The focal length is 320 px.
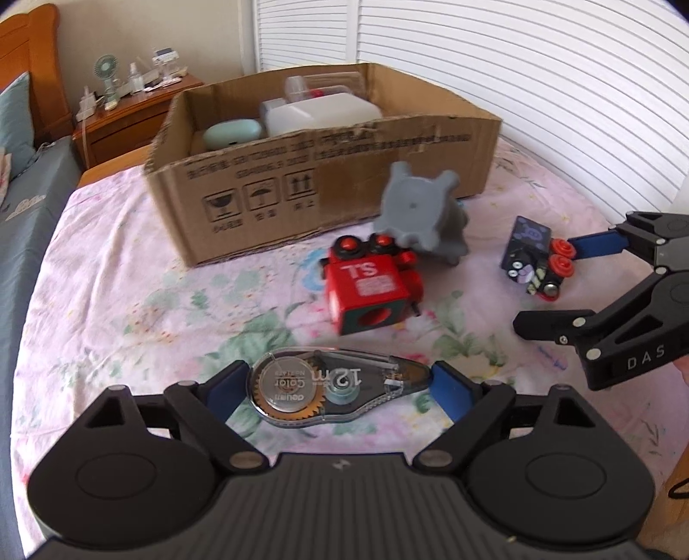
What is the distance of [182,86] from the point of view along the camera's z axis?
0.812m

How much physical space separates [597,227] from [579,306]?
0.125 meters

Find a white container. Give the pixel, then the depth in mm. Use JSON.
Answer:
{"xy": [319, 113], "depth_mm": 233}

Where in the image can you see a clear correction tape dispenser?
[336, 390]

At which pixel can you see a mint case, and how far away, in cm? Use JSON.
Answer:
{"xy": [233, 132], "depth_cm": 27.2}

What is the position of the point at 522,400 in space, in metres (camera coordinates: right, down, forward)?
(0.056, 0.034, 0.083)

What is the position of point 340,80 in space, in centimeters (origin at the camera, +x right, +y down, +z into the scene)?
(-0.1, -25.1, 32.9)

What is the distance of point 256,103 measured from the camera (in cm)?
34.1

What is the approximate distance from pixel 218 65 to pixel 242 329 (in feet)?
4.833

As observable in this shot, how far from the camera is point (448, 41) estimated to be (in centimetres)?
44.4

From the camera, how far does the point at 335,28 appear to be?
0.674 m

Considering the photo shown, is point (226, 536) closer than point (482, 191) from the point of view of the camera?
Yes

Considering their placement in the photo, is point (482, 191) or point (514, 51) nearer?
point (482, 191)

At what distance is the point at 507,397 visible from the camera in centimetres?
8.2

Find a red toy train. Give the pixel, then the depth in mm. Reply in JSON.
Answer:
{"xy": [370, 287], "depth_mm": 158}

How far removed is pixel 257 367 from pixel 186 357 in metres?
0.051

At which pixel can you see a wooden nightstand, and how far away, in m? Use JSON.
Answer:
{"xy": [129, 116], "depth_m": 0.742}

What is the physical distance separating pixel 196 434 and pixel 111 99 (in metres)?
1.283

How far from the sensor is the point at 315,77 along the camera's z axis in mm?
320

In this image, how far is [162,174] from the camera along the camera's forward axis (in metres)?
0.144

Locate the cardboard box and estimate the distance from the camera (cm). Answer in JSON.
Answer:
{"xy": [327, 185], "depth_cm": 19.4}

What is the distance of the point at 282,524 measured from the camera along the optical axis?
0.140 feet

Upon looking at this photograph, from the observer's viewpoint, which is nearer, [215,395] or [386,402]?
[215,395]
